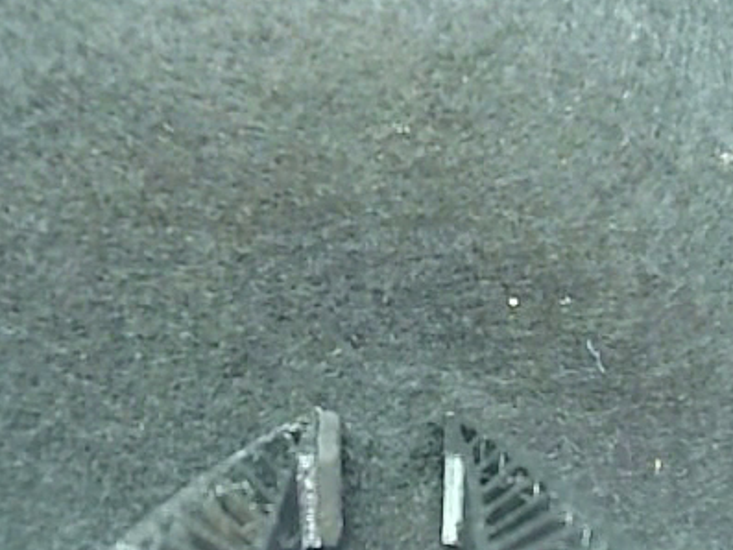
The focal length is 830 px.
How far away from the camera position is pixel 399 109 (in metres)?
0.133

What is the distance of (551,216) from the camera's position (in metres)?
0.136

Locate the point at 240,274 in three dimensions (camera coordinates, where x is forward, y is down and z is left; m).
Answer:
(0.135, 0.000, 0.020)

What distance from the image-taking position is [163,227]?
0.134 m

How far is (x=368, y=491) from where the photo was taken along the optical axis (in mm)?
140

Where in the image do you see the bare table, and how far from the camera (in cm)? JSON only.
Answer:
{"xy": [621, 139], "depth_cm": 13.5}

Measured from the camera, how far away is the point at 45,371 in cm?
13.6

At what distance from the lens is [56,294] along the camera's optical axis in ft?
0.441

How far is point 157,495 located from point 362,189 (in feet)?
0.200

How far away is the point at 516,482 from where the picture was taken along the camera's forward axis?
0.125 metres

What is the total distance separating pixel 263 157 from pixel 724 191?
76 mm

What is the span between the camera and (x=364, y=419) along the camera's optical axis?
0.455ft

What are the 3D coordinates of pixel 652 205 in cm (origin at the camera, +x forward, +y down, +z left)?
(13.7, -1.1, -4.7)

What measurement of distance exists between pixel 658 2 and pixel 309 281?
0.234 ft

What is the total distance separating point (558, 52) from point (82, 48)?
0.242ft
